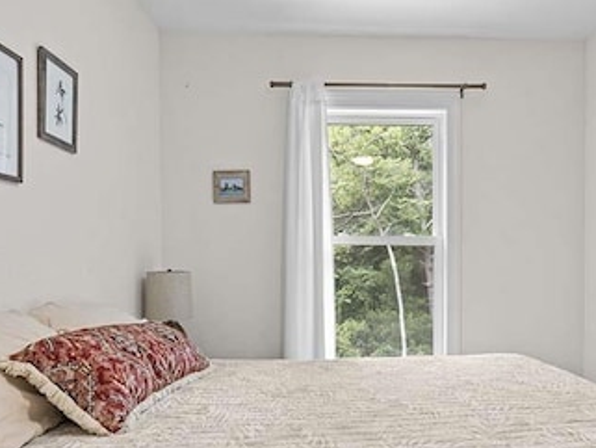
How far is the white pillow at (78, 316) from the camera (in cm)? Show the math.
Endpoints: (33, 317), (133, 313)
True span ≈ 33.2 cm
Span in the image = sqrt((133 - 33)^2 + (317 - 313)^2) = 100 px
Focal length ≈ 760 px
Distance from the camera = focal length * true span / span in the image = 760 * 33.2 / 100 = 252.3 cm
